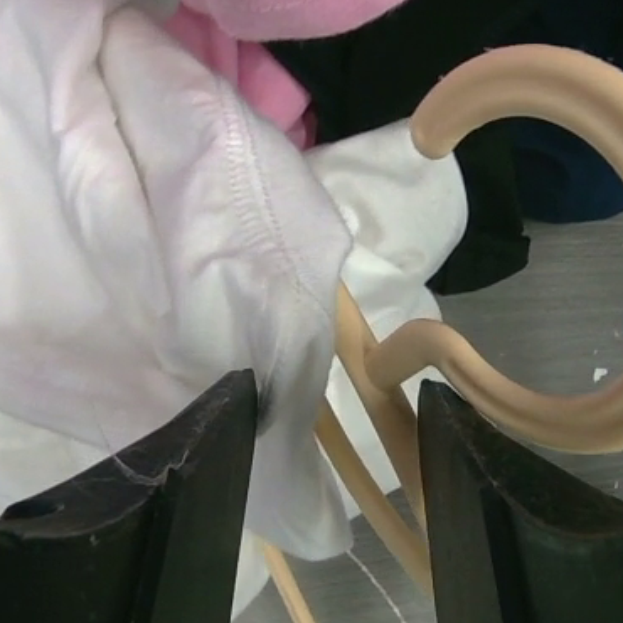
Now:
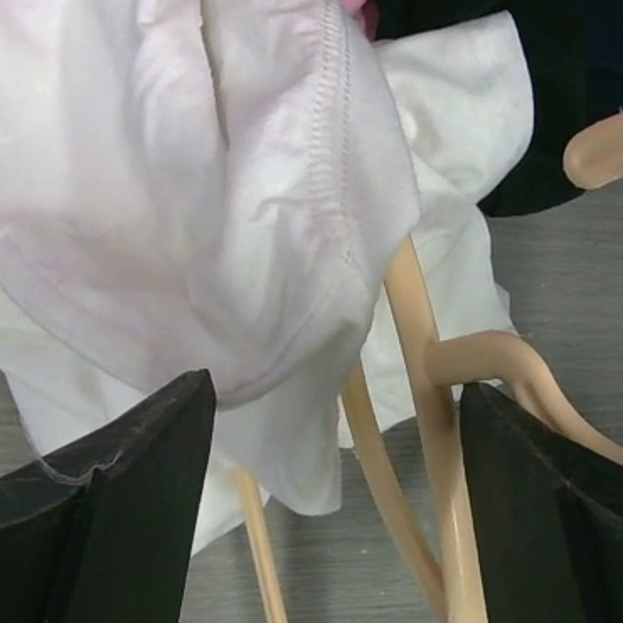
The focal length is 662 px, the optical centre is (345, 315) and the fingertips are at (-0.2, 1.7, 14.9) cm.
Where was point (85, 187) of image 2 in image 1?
[44, 296]
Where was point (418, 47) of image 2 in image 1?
[352, 148]
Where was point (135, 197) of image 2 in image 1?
[92, 297]
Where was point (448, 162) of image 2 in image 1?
[392, 249]
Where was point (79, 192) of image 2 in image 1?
[40, 301]
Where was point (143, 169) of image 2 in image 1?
[91, 265]
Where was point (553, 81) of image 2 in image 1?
[481, 166]
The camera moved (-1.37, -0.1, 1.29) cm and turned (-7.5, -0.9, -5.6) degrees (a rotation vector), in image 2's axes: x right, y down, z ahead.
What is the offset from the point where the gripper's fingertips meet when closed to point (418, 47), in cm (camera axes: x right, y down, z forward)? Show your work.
Same point in image 1: (352, 148)
Lens distortion: small
Without the rotation = (352, 148) rotated by (7.5, 0.9, 5.6) degrees = (384, 54)
Shift in x = 384 - 418 = -34 px
Pixels from centre = 384 - 345 = 39 px
Depth = (focal length × move right - pixels from centre × move ahead) / shift = (662 × (-1.37) - 39 × 1.29) / (-34) = (-906.94 - 50.31) / (-34) = -957.25 / (-34) = 28.2 cm
Right of the camera = (x - centre x) × depth / focal length = (418 - 345) × 28.2 / 662 = 3.1 cm
Down from the camera = (y - centre y) × depth / focal length = (47 - 315) × 28.2 / 662 = -11.4 cm
From the fingertips = (right, down, depth) - fingertips = (3.1, -11.4, 28.2) - (-0.2, 1.7, 14.9) = (3.3, -13.1, 13.3) cm
Would closing now pinch that exact spot? no
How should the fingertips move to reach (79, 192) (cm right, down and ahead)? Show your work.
Same point in image 1: (40, 301)
Lens distortion: too large to triangulate
Depth by eye ≈ 18.8 cm
Right of the camera = (x - centre x) × depth / focal length = (79 - 345) × 18.8 / 662 = -7.6 cm
Down from the camera = (y - centre y) × depth / focal length = (192 - 315) × 18.8 / 662 = -3.5 cm
From the fingertips = (right, down, depth) - fingertips = (-7.6, -3.5, 18.8) - (-0.2, 1.7, 14.9) = (-7.4, -5.2, 3.9) cm
Would closing now pinch that exact spot? no
